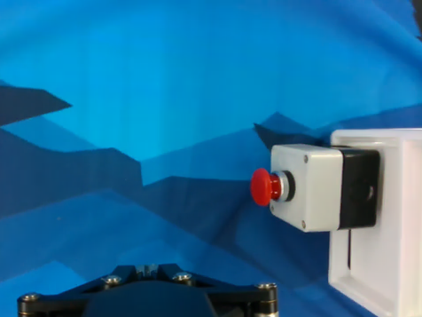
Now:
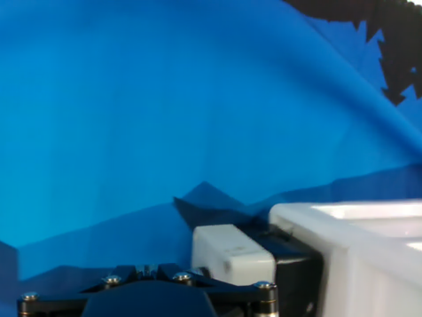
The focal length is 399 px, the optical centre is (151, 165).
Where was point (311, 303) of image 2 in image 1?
[372, 188]
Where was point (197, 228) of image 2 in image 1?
[274, 146]
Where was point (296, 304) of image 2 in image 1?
[360, 190]
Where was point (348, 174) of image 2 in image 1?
[393, 105]
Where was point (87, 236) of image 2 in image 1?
[190, 153]
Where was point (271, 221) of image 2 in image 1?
[333, 143]
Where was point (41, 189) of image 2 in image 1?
[156, 116]
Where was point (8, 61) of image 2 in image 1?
[133, 20]
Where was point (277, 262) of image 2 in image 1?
[344, 156]
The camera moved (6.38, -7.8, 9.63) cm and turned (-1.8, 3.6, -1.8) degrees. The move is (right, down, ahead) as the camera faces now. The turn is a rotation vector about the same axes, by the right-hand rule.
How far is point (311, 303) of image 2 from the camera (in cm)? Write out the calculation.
In image 1: (372, 188)
Lens distortion: small
With the camera's turn undone = (372, 188) rotated by (1.8, -3.6, 1.8) degrees = (339, 181)
Shift in y = 181 − 303 = -122 px
Pixels from centre = 181 − 165 = 16 px
Depth = (focal length × move down − pixels from centre × move ahead) / shift = (399 × (-7.8) − 16 × 9.63) / (-122) = (-3112.2 − 154.08) / (-122) = -3266.28 / (-122) = 26.8 cm
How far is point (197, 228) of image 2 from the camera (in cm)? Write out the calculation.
In image 1: (274, 146)
Lens distortion: small
With the camera's turn undone = (274, 146) rotated by (1.8, -3.6, 1.8) degrees = (248, 137)
Shift in y = 137 − 228 = -91 px
Pixels from centre = 137 − 165 = -28 px
Depth = (focal length × move down − pixels from centre × move ahead) / shift = (399 × (-7.8) − (-28) × 9.63) / (-91) = (-3112.2 − (-269.64)) / (-91) = -2842.56 / (-91) = 31.2 cm
